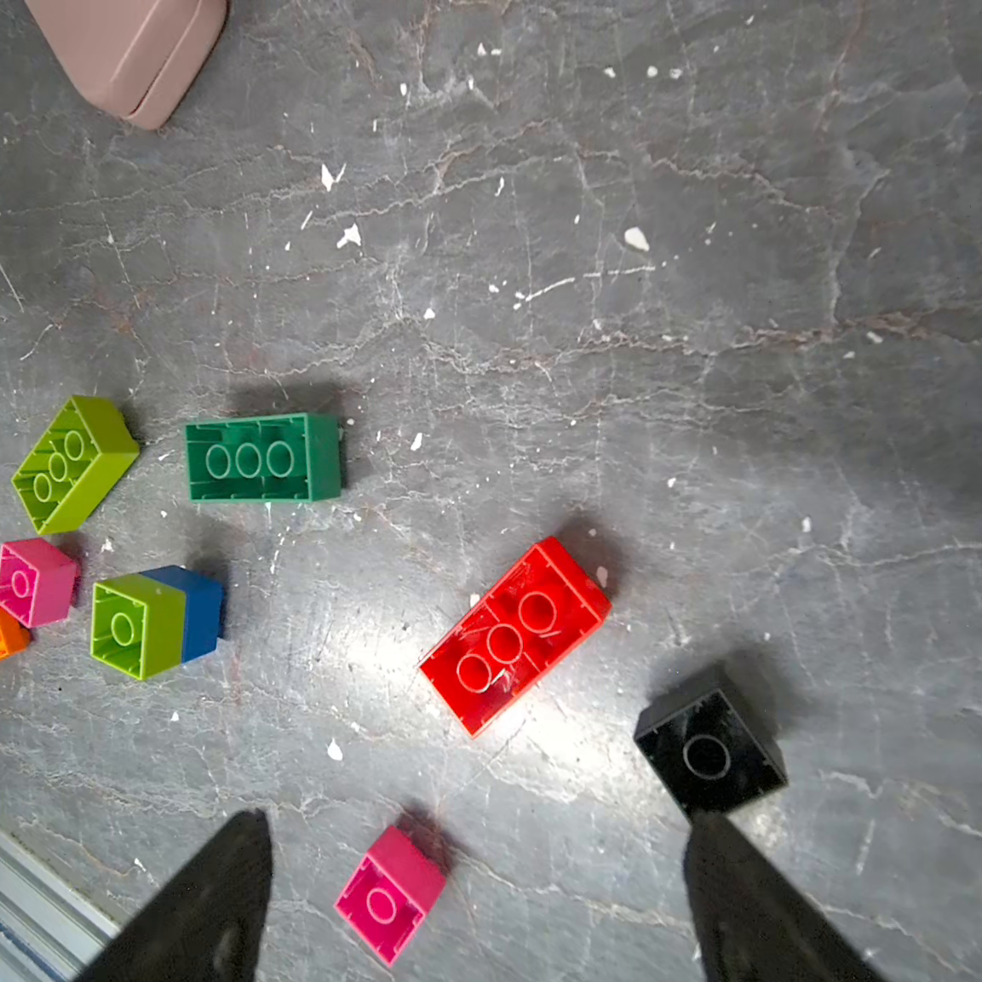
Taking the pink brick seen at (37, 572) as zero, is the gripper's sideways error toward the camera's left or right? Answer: Right.
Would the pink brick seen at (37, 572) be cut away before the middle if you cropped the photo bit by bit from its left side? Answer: Yes.
